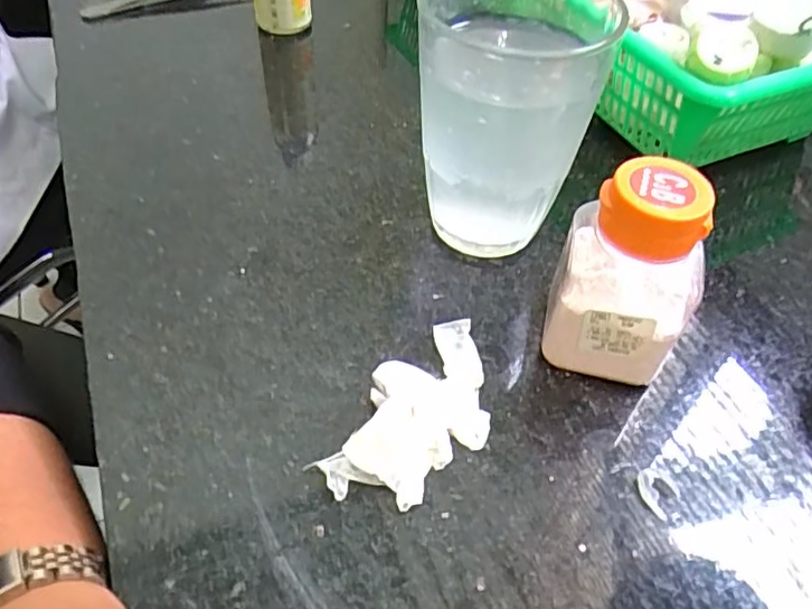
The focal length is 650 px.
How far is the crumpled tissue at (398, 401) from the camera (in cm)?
21.1
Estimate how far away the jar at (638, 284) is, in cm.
21.1
